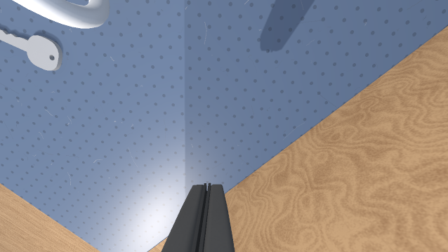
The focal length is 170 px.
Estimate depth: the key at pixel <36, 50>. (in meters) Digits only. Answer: 0.133
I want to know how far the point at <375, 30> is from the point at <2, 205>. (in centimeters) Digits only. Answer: 180.2
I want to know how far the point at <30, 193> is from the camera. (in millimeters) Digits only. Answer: 179
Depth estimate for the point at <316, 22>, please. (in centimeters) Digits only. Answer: 12.5
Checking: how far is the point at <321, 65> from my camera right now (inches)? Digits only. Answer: 5.3
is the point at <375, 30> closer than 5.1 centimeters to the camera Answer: no
